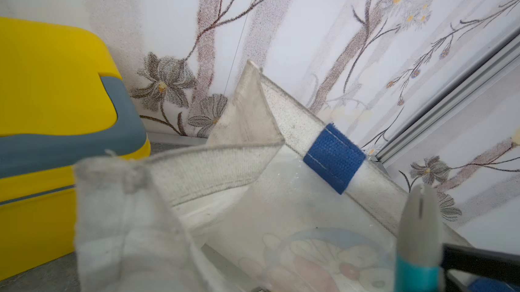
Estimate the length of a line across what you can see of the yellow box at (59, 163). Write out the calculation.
Actual span ≈ 20.0 cm
Edges: (59, 25), (59, 256)
Span in the image = 256 - 25 = 231 px
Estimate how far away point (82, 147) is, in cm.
14.6
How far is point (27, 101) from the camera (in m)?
0.147
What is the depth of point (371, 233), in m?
0.160
